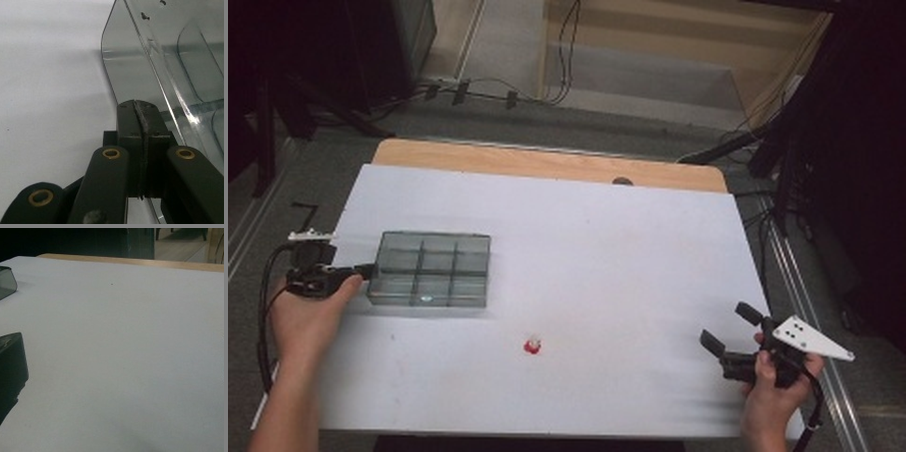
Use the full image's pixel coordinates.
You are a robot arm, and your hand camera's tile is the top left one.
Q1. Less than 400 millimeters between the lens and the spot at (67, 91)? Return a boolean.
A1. true

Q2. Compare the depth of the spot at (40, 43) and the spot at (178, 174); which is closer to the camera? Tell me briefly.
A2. That's the spot at (178, 174).

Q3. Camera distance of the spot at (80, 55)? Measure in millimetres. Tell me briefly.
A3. About 198 millimeters from the camera.

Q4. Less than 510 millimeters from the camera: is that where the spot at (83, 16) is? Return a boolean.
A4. true

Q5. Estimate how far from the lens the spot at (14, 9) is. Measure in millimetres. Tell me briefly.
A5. Depth: 194 millimeters.

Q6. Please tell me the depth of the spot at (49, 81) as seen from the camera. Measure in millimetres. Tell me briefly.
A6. The depth is 178 millimeters.

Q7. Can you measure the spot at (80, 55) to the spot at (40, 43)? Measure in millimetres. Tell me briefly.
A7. Around 36 millimeters, point to point.

